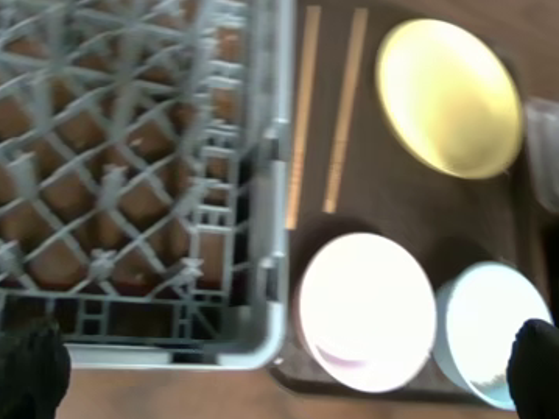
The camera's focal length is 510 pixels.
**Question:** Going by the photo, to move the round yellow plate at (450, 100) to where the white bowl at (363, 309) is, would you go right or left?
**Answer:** left

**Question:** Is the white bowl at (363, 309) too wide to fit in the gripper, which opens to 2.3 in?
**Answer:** yes

